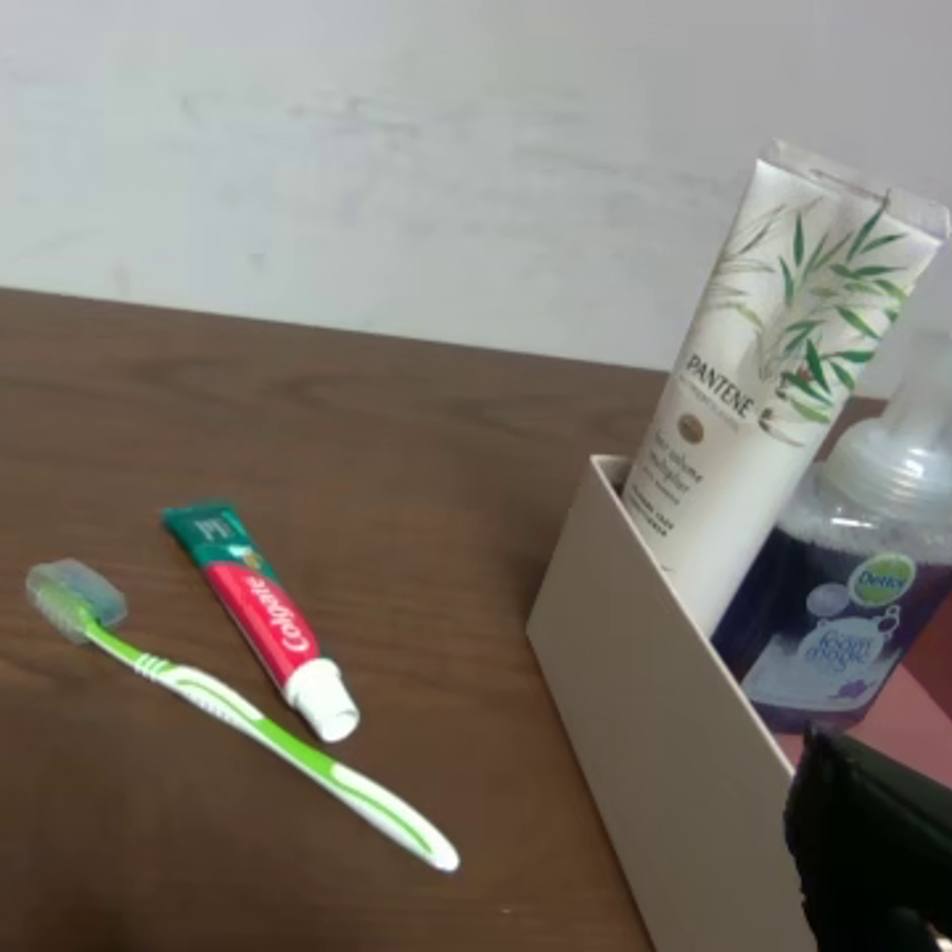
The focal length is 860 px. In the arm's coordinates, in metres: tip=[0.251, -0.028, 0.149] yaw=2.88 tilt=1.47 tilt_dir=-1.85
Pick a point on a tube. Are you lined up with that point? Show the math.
Tube: at (836, 239)
Where the gripper would land if lowered vertically: below the image
Gap right in the image ≈ 0.127 m
Gap up in the image ≈ 0.174 m
Image right, in the arm's axes = (cos(yaw), sin(yaw)) = (cos(2.88), sin(2.88)) = (-0.966, 0.259)
Image up, in the arm's axes = (-sin(yaw), cos(yaw)) = (-0.259, -0.966)
Move = gap right × image right + gap up × image up = 0.127 × (-0.966, 0.259) + 0.174 × (-0.259, -0.966) = (-0.168, -0.135) m
New position = tip + move = (0.251, -0.028) + (-0.168, -0.135) = (0.083, -0.163) m
Distance to move = √((-0.168)² + (-0.135)²) = 0.216 m
Lined up (within 0.02 m)? 0.216 ≥ 0.02, so no
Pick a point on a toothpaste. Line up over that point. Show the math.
Toothpaste: at (207, 527)
Where the gripper would land if lowered vertically: below the image
Gap right in the image ≈ -0.038 m
Gap up in the image ≈ 0.245 m
Image right, in the arm's axes = (cos(yaw), sin(yaw)) = (cos(2.88), sin(2.88)) = (-0.966, 0.259)
Image up, in the arm's axes = (-sin(yaw), cos(yaw)) = (-0.259, -0.966)
Move = gap right × image right + gap up × image up = -0.038 × (-0.966, 0.259) + 0.245 × (-0.259, -0.966) = (-0.027, -0.247) m
New position = tip + move = (0.251, -0.028) + (-0.027, -0.247) = (0.224, -0.275) m
Distance to move = √((-0.027)² + (-0.247)²) = 0.248 m
Lined up before the move (within 0.02 m)? 0.248 ≥ 0.02, so no
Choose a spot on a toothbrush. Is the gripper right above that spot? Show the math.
Toothbrush: at (78, 598)
Where the gripper would land if lowered vertically: below the image
Gap right in the image ≈ -0.079 m
Gap up in the image ≈ 0.189 m
Image right, in the arm's axes = (cos(yaw), sin(yaw)) = (cos(2.88), sin(2.88)) = (-0.966, 0.259)
Image up, in the arm's axes = (-sin(yaw), cos(yaw)) = (-0.259, -0.966)
Move = gap right × image right + gap up × image up = -0.079 × (-0.966, 0.259) + 0.189 × (-0.259, -0.966) = (0.027, -0.203) m
New position = tip + move = (0.251, -0.028) + (0.027, -0.203) = (0.278, -0.231) m
Distance to move = √(0.027² + (-0.203)²) = 0.205 m
Lined up (within 0.02 m)? 0.205 ≥ 0.02, so no
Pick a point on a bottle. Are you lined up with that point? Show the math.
Bottle: at (871, 546)
Where the gripper would land if lowered vertically: below the image
Gap right in the image ≈ 0.194 m
Gap up in the image ≈ 0.177 m
Image right, in the arm's axes = (cos(yaw), sin(yaw)) = (cos(2.88), sin(2.88)) = (-0.966, 0.259)
Image up, in the arm's axes = (-sin(yaw), cos(yaw)) = (-0.259, -0.966)
Move = gap right × image right + gap up × image up = 0.194 × (-0.966, 0.259) + 0.177 × (-0.259, -0.966) = (-0.233, -0.121) m
New position = tip + move = (0.251, -0.028) + (-0.233, -0.121) = (0.018, -0.149) m
Distance to move = √((-0.233)² + (-0.121)²) = 0.263 m
Lined up (within 0.02 m)? 0.263 ≥ 0.02, so no
